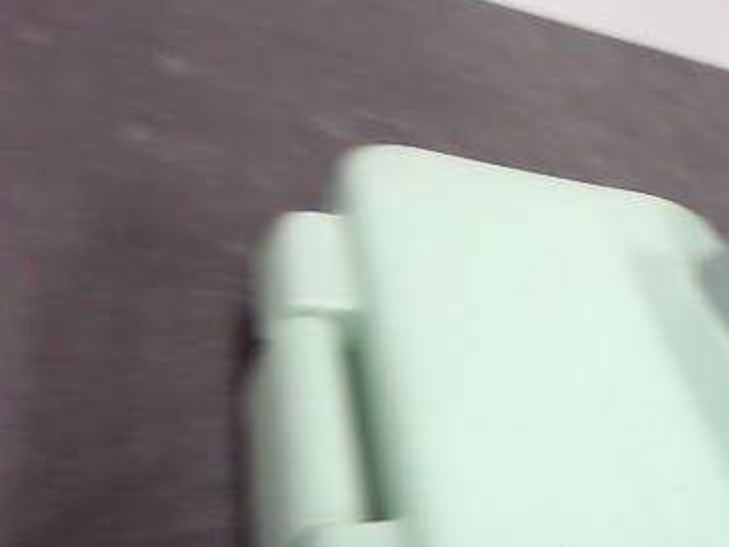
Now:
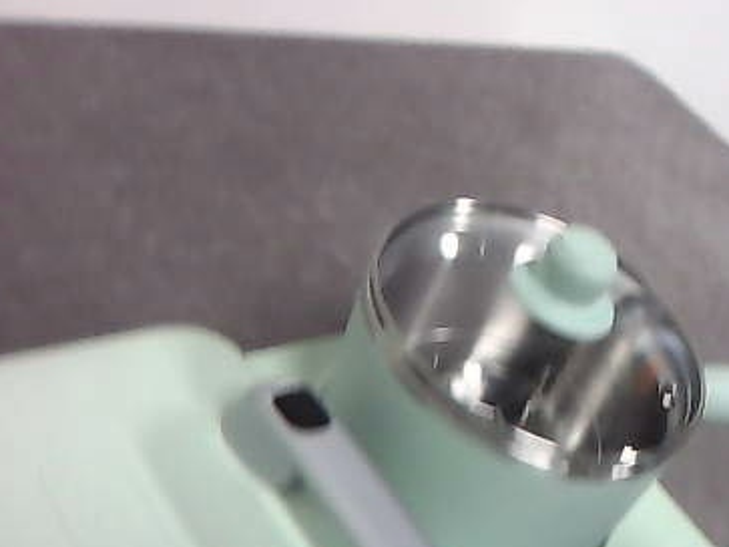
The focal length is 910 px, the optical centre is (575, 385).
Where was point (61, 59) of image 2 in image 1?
[568, 46]
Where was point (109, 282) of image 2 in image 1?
hidden
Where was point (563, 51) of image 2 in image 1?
out of view
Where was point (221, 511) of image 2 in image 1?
[689, 336]
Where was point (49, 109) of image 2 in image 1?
[553, 77]
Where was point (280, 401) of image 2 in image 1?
out of view
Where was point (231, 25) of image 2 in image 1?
[702, 55]
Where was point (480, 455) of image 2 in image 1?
out of view
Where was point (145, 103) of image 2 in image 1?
[625, 92]
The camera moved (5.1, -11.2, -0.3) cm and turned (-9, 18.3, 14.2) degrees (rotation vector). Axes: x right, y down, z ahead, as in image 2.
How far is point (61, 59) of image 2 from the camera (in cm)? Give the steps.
Match in image 1: (568, 46)
Lens distortion: small
Without the rotation = (568, 46) rotated by (9, -18.3, -14.2) degrees = (137, -108)
Shift in y = -108 - 59 = -167 px
Pixels from centre = -108 - 385 = -493 px
Depth = (focal length · move down - pixels from centre · move ahead) / shift = (910 · (-11.2) - (-493) · (-0.3)) / (-167) = (-10192 - 147.9) / (-167) = -10339.9 / (-167) = 61.9 cm
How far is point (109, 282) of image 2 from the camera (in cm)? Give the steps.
Match in image 1: hidden, so can't triangulate
Estimated depth ≈ 50.4 cm
